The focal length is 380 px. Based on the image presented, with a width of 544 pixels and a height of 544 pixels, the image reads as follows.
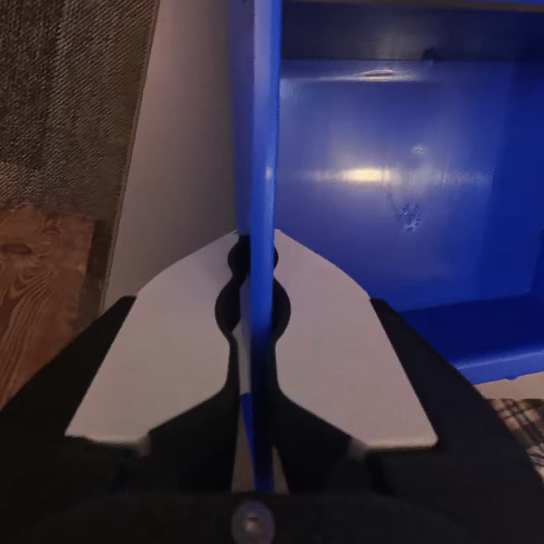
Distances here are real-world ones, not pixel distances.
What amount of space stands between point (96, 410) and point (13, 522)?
19 mm

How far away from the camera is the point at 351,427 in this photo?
2.64 inches

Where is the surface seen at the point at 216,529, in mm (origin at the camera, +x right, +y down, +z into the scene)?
(-7, 33, 50)

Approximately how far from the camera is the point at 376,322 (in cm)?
9.0

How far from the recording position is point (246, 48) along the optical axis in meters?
0.090

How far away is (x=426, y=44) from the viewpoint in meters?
0.156

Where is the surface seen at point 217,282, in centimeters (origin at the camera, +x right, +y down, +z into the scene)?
(-1.5, 0.3, 10.0)

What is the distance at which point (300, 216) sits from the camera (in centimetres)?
18.9

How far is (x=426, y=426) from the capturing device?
0.224 ft

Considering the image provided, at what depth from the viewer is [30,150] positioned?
30.68 inches

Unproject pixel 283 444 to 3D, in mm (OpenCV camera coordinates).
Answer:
(2, 34, 75)

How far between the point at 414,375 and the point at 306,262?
0.044 metres

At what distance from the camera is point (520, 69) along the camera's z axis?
0.194 meters

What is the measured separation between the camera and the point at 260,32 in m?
0.073
